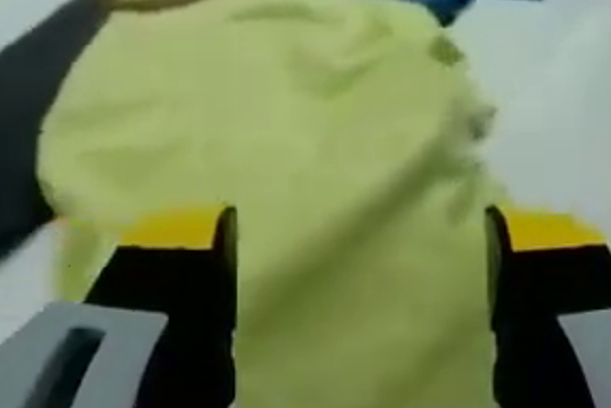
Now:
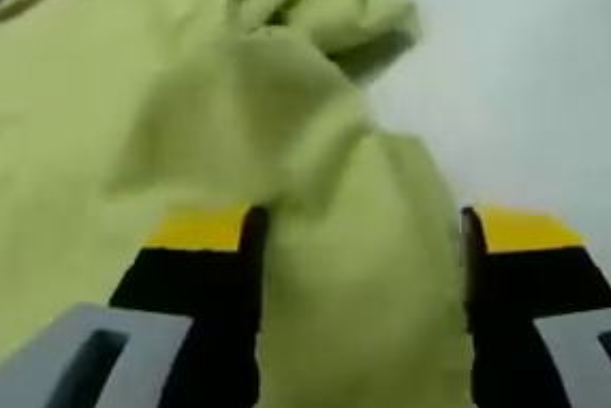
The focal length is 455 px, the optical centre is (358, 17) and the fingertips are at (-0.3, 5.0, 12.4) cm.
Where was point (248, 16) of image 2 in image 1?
[390, 90]
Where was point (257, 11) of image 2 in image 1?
[396, 88]
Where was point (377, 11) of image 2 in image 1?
[478, 108]
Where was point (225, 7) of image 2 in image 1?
[370, 76]
